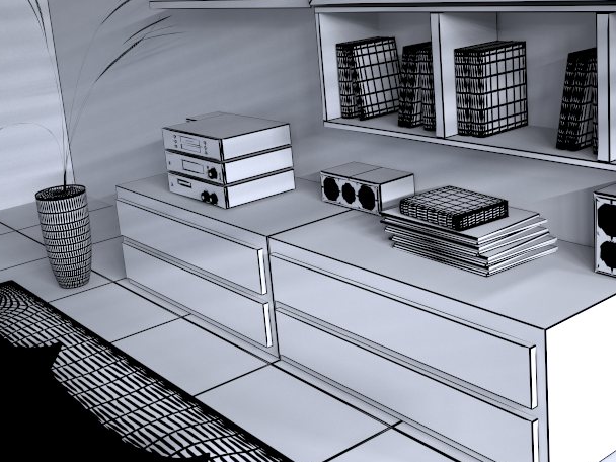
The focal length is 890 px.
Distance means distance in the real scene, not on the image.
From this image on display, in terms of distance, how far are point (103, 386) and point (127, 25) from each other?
10.3 ft

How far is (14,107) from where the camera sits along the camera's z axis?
5.35 m

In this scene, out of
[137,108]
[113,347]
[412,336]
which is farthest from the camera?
[137,108]

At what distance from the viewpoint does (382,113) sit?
3025 mm

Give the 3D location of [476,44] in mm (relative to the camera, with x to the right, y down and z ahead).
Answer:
(506, -560, 2644)

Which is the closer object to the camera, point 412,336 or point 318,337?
point 412,336

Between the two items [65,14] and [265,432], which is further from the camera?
[65,14]

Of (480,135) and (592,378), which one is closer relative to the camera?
(592,378)

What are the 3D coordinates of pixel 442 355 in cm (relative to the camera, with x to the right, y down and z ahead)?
(36, 33, 244)

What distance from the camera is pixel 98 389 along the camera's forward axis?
1850 millimetres

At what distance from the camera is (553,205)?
2736 millimetres

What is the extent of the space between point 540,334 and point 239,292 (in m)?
1.33

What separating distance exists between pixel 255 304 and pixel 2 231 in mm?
2391

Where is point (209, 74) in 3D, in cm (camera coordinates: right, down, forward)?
(-46, -73, 410)

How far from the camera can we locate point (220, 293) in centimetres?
333

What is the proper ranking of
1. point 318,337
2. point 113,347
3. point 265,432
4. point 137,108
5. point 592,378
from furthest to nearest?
point 137,108
point 318,337
point 265,432
point 592,378
point 113,347

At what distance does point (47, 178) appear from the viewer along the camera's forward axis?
5568 millimetres

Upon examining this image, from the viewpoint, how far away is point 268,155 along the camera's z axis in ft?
11.2

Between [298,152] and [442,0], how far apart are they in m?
1.35

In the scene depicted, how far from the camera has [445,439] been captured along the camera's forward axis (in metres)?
2.56

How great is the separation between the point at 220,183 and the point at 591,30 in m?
1.48

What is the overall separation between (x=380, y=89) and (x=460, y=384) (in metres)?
1.07

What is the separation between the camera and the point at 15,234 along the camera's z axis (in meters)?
4.90
